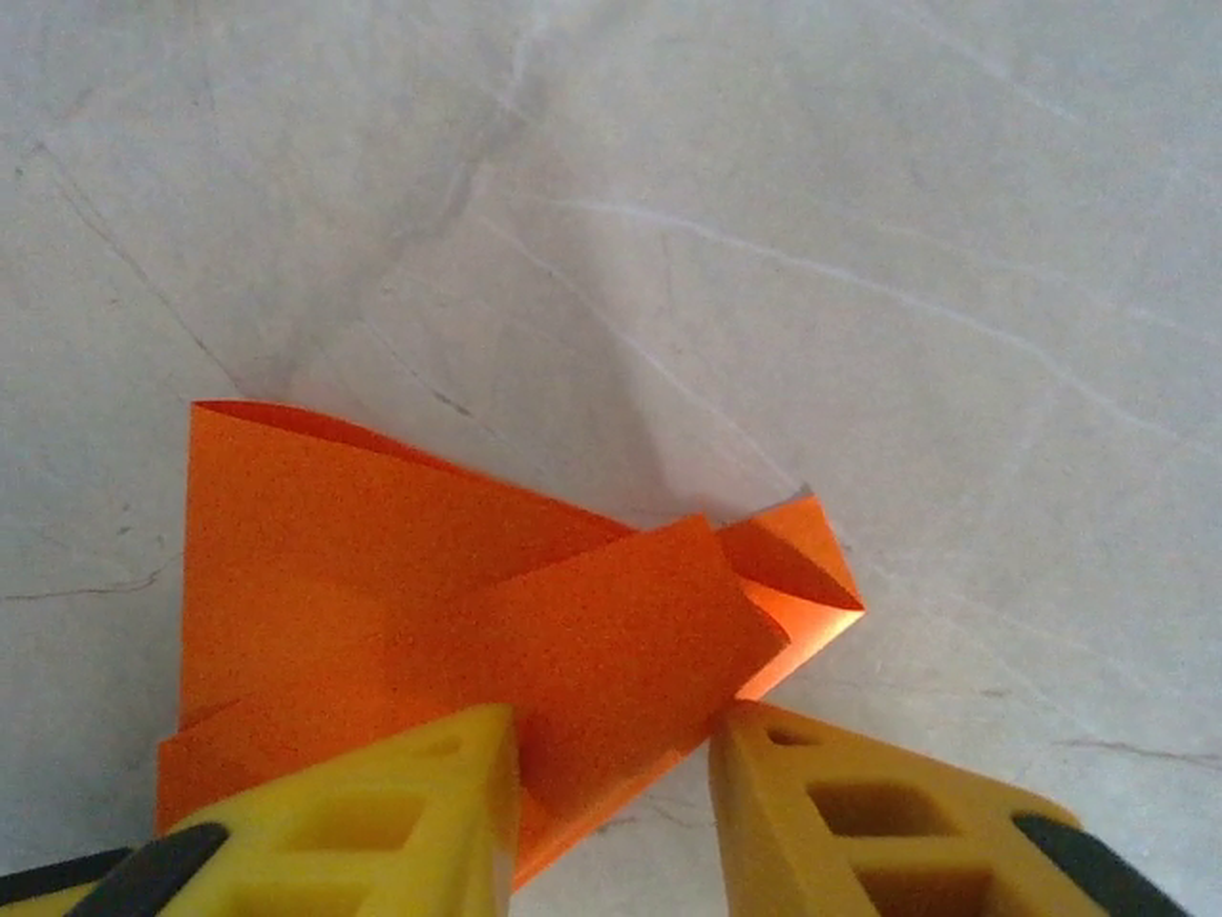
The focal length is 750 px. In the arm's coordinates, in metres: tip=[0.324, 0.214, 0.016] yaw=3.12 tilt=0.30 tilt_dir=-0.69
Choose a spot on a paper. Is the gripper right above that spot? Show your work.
Paper: pixel (375, 591)
Spot straight below the gripper: (614, 744)
Error right in the picture ≈ -0.031 m
Error up in the picture ≈ 0.017 m
Picture right, in the arm's axes = (cos(yaw), sin(yaw)) = (cos(3.12), sin(3.12)) = (-1.000, 0.022)
Picture up, in the arm's axes = (-sin(yaw), cos(yaw)) = (-0.022, -1.000)
Move = error right × picture right + error up × picture up = -0.031 × (-1.000, 0.022) + 0.017 × (-0.022, -1.000) = (0.031, -0.018) m
Goal = tip + move = (0.324, 0.214) + (0.031, -0.018) = (0.355, 0.196) m
Distance to move = √(0.031² + (-0.018)²) = 0.036 m
Lined up (within 0.02 m)? 0.036 ≥ 0.02, so no
